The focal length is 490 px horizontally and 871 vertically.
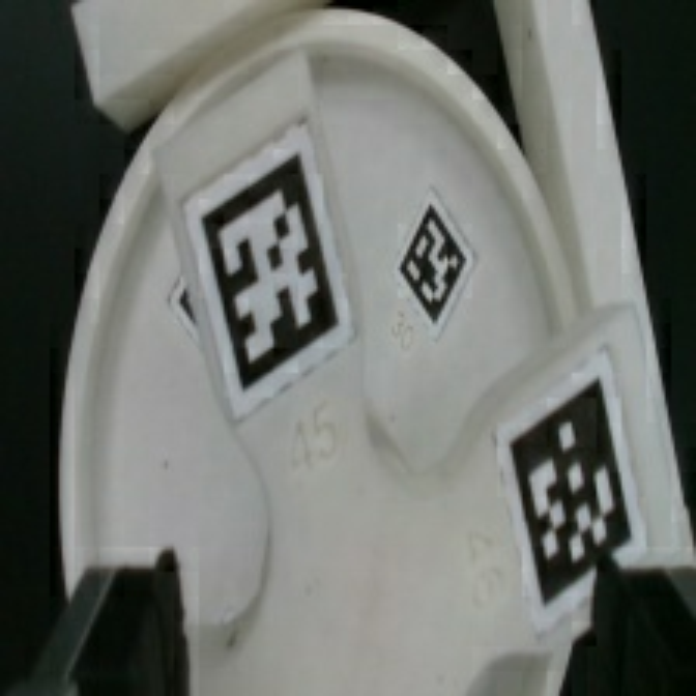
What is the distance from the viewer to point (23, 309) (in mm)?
193

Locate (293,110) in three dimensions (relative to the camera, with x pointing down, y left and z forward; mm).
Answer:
(-24, 11, 90)

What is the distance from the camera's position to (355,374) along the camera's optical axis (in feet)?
0.30

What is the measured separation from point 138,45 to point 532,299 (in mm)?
160

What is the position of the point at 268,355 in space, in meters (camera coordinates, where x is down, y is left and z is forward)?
(0.001, 0.016, 0.091)

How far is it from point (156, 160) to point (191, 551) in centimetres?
12.9

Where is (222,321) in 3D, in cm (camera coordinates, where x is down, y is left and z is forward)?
(-0.2, 2.4, 9.0)

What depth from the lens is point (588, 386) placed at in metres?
0.10

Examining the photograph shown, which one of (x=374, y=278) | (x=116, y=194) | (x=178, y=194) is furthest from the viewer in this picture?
(x=374, y=278)

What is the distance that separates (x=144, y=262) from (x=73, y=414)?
0.04 m

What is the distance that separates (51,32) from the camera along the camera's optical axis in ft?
0.63

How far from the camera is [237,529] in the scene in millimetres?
198

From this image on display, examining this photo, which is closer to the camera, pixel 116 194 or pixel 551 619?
pixel 551 619

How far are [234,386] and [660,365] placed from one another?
0.20 meters

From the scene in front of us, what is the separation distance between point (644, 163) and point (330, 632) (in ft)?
0.63

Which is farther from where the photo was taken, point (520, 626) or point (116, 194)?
point (116, 194)

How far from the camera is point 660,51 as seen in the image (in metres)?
0.21

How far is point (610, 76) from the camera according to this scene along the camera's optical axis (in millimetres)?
210

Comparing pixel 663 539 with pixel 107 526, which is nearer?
pixel 663 539

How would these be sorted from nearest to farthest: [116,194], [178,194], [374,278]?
1. [178,194]
2. [116,194]
3. [374,278]

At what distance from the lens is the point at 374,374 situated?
20.2 centimetres

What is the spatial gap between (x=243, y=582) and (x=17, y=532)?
0.293ft

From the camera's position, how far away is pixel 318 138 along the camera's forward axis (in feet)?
0.30
